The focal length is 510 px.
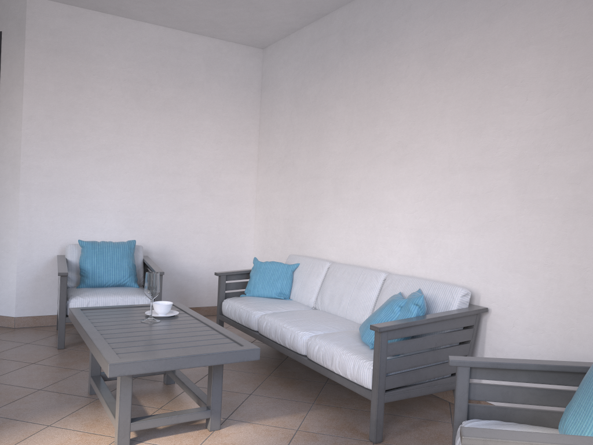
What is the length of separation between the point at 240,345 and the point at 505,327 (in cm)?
149

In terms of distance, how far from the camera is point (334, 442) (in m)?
2.57

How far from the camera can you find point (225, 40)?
5395 mm

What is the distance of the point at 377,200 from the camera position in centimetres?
388

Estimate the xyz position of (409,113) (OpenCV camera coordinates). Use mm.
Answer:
(793, -764, 3615)

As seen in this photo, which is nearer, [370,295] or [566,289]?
[566,289]

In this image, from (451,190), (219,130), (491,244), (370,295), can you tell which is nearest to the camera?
(491,244)

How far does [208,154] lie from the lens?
535 centimetres

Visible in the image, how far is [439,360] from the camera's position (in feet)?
9.16

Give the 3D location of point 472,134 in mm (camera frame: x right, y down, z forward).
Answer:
(1075, -538, 3131)

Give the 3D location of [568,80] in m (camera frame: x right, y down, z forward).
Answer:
(1.39, -0.72, 2.62)

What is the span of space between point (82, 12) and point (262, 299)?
121 inches

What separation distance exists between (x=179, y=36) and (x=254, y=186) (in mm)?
1706

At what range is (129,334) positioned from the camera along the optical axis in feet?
8.74

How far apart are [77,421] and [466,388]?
196 cm

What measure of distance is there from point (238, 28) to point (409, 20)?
6.52 ft

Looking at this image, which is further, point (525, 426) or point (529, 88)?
point (529, 88)

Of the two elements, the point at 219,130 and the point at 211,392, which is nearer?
the point at 211,392

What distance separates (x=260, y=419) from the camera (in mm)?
2819

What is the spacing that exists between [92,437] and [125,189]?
9.41 feet

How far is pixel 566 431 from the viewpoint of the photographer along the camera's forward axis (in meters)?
1.63

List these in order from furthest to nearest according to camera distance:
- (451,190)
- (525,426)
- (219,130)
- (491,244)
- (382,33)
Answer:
(219,130), (382,33), (451,190), (491,244), (525,426)

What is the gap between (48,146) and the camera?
15.0 ft
